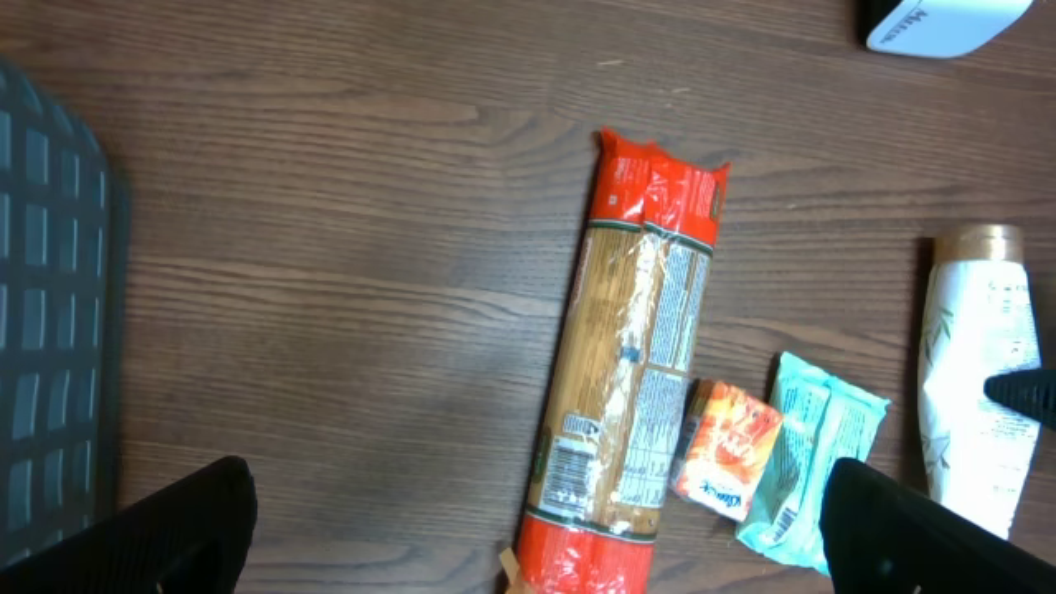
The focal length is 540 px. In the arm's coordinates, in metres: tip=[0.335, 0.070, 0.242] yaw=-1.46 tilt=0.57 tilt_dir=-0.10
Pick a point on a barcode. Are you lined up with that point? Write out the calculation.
Barcode: at (566, 485)
Going straight down, the gripper lands at: (475, 390)
Error right in the image ≈ 0.053 m
Error up in the image ≈ -0.053 m
Image right, in the arm's axes = (cos(yaw), sin(yaw)) = (cos(-1.46), sin(-1.46)) = (0.111, -0.994)
Image up, in the arm's axes = (-sin(yaw), cos(yaw)) = (0.994, 0.111)
Move = error right * image right + error up * image up = 0.053 * (0.111, -0.994) + (-0.053) * (0.994, 0.111) = (-0.047, -0.059) m
Target = tip + move = (0.335, 0.070) + (-0.047, -0.059) = (0.288, 0.011) m
Length of the move = sqrt((-0.047)^2 + (-0.059)^2) = 0.075 m
Lined up (within 0.02 m)? 0.075 >= 0.02, so no
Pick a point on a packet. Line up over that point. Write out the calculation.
Packet: at (834, 413)
Going straight down, the gripper lands at: (475, 390)
Error right in the image ≈ 0.233 m
Error up in the image ≈ -0.012 m
Image right, in the arm's axes = (cos(yaw), sin(yaw)) = (cos(-1.46), sin(-1.46)) = (0.111, -0.994)
Image up, in the arm's axes = (-sin(yaw), cos(yaw)) = (0.994, 0.111)
Move = error right * image right + error up * image up = 0.233 * (0.111, -0.994) + (-0.012) * (0.994, 0.111) = (0.014, -0.233) m
Target = tip + move = (0.335, 0.070) + (0.014, -0.233) = (0.349, -0.163) m
Length of the move = sqrt(0.014^2 + (-0.233)^2) = 0.233 m
Lined up before moving (within 0.02 m)? 0.233 >= 0.02, so no
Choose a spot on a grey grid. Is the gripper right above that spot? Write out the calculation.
Grey grid: at (53, 162)
Going straight down, the gripper lands at: (475, 390)
Error right in the image ≈ -0.205 m
Error up in the image ≈ 0.111 m
Image right, in the arm's axes = (cos(yaw), sin(yaw)) = (cos(-1.46), sin(-1.46)) = (0.111, -0.994)
Image up, in the arm's axes = (-sin(yaw), cos(yaw)) = (0.994, 0.111)
Move = error right * image right + error up * image up = -0.205 * (0.111, -0.994) + 0.111 * (0.994, 0.111) = (0.088, 0.216) m
Target = tip + move = (0.335, 0.070) + (0.088, 0.216) = (0.423, 0.286) m
Length of the move = sqrt(0.088^2 + 0.216^2) = 0.233 m
Lined up (within 0.02 m)? 0.233 >= 0.02, so no
